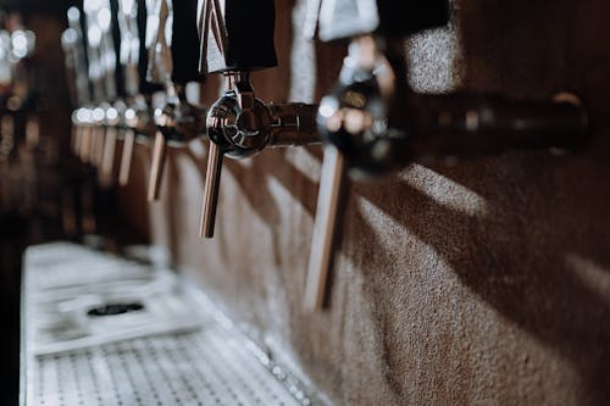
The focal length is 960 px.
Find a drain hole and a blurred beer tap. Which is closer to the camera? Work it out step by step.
Drain hole: pixel (115, 309), depth ≈ 103.9 cm
Blurred beer tap: pixel (77, 81), depth ≈ 158.5 cm
Comparison: 103.9 < 158.5
Answer: drain hole
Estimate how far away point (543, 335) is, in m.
0.54
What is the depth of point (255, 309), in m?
0.92
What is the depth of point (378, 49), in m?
0.47
